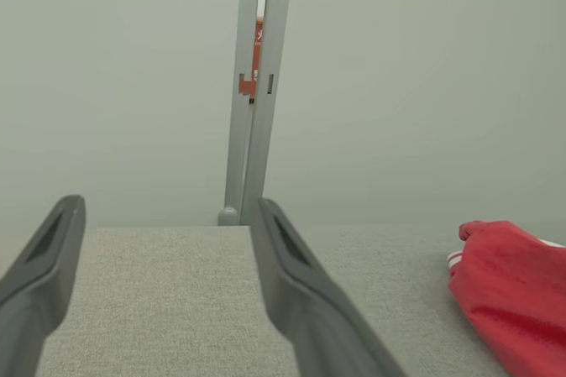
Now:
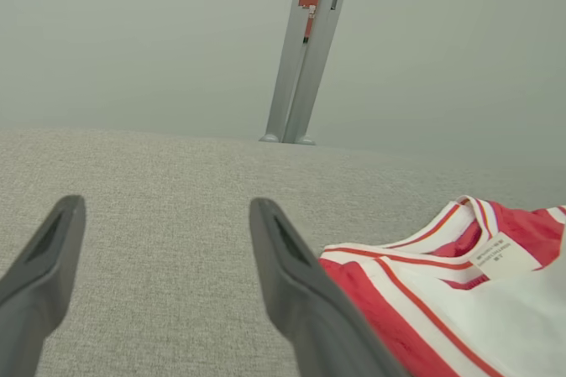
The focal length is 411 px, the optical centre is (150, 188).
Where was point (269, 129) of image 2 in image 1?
[227, 204]
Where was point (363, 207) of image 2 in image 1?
hidden
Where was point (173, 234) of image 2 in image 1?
[142, 348]
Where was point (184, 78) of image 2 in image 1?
[142, 165]
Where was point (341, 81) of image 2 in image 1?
[286, 155]
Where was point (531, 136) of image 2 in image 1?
[462, 188]
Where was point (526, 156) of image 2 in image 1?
[461, 206]
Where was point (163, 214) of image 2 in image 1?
[131, 327]
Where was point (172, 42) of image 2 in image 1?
[127, 134]
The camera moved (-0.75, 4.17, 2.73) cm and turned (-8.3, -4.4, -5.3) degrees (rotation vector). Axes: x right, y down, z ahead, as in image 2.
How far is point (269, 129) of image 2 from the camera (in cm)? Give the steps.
Match in image 1: (227, 204)
Lens distortion: small
Corrected for the turn = (227, 204) rotated by (8.3, 4.4, 5.3) degrees = (261, 153)
Parallax in y = 153 − 129 = 24 px
Pixels from centre = 153 − 188 = -35 px
Depth = (focal length × move down − pixels from centre × move ahead) ÷ parallax = (411 × 4.17 − (-35) × 2.73) ÷ 24 = (1713.87 − (-95.55)) ÷ 24 = 1809.42 ÷ 24 = 75.4 cm
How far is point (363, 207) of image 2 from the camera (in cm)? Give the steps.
Match in image 1: hidden, so can't triangulate
Depth by eye ≈ 33.1 cm
